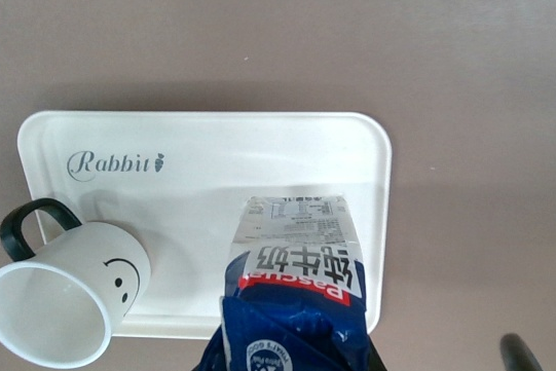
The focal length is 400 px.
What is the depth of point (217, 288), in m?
0.381
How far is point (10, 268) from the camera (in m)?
0.282
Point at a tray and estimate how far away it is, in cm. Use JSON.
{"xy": [170, 177], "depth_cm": 34.3}
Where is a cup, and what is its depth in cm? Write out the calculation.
Pixel: (60, 300)
Endpoints: (28, 359), (88, 222)
Size in pixels = sqrt((88 - 28)**2 + (359 - 222)**2) = 150 px
True size ~ 11.5 cm
Distance = focal length * true size / size in pixels = 400 * 11.5 / 150 = 30.7 cm
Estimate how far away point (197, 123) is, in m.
0.325
